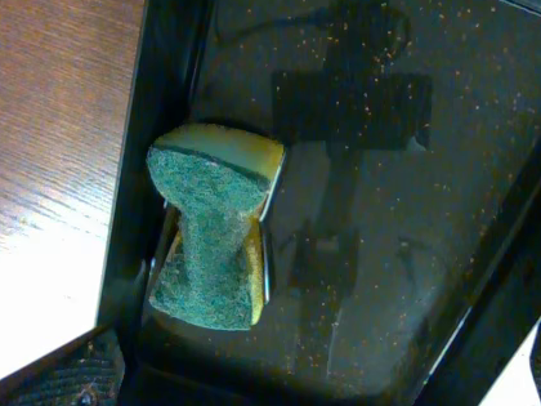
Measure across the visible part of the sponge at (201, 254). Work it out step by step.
Real span: about 9.8 cm
Opposite edges: (192, 324), (219, 126)
Span in the image = sqrt((219 - 192)^2 + (324 - 126)^2) = 200 px
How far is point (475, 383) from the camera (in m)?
0.208
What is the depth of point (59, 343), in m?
0.258
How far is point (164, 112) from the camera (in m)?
0.179
